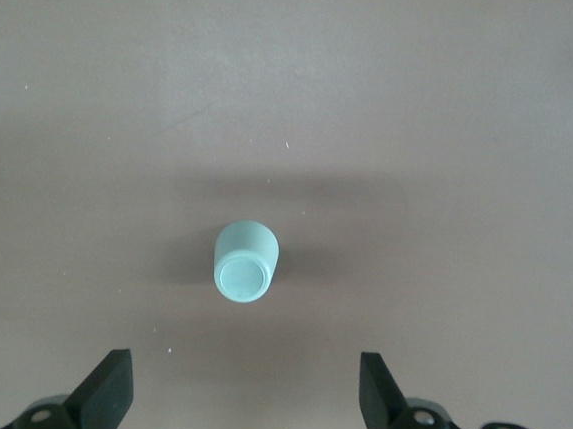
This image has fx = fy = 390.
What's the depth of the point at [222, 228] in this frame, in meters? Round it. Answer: 0.45 meters
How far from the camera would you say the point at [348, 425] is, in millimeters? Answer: 531 millimeters
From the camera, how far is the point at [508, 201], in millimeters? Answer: 463 millimeters
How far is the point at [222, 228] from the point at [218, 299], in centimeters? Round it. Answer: 9 centimeters
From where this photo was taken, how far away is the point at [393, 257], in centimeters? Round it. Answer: 47 centimeters
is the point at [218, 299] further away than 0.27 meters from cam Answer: yes
